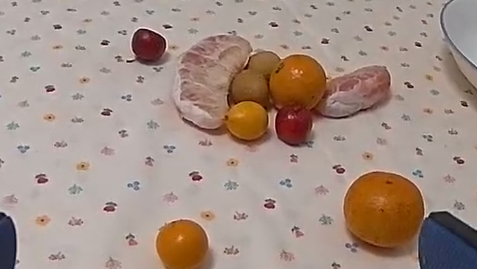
> For a grab at the centre of this view, which way would the grab be too far relative to the small orange at pixel x=383, y=203, right or left?
left
> If things can only be pushed rightward in the camera's view, which of the yellow fruit at pixel x=297, y=81 or the small orange at pixel x=383, y=203 should be pushed to widen the gap between them?
the small orange
> Suppose the image is mirrored so that its left and right trade places. Is the cloth at pixel x=14, y=99 then on the left or right side?
right
